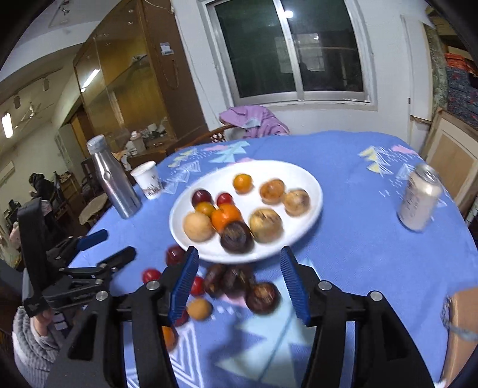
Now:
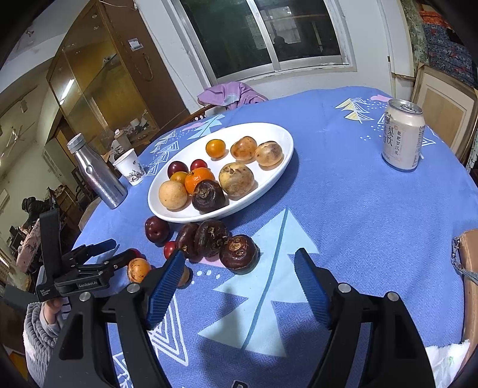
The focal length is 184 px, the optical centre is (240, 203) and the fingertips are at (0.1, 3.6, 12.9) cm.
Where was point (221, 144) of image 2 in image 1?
[249, 179]
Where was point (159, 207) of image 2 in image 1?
[182, 237]
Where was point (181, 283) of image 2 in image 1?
[200, 316]
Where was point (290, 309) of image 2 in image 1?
[303, 350]
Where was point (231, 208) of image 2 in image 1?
[261, 255]
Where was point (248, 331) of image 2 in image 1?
[264, 366]
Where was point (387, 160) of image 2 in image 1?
[401, 220]
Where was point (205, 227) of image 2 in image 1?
[235, 272]
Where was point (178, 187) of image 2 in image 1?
[204, 221]
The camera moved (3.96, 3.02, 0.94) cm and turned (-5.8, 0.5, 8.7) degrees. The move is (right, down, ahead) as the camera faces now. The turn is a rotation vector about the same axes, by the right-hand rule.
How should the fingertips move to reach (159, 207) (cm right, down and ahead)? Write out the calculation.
Same point in image 1: (182, 237)
Lens distortion: too large to triangulate
Depth by eye ~ 26.6 cm
Right of the camera ~ -12.6 cm
Down from the camera ~ 0.6 cm
Offset = (right, down, depth) - fingertips = (-12.6, 0.6, 26.6) - (0.1, 3.6, 12.9) = (-12.7, -3.0, 13.7) cm
Between the fingers? no
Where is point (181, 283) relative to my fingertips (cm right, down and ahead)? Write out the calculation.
Same point in image 1: (200, 316)
Lens distortion: too large to triangulate
Depth by eye ~ 18.4 cm
Right of the camera ~ -6.6 cm
Down from the camera ~ 8.9 cm
Offset = (right, down, depth) - fingertips = (-6.6, 8.9, 18.4) - (0.1, 3.6, 12.9) = (-6.7, 5.3, 5.5) cm
Between the fingers? no
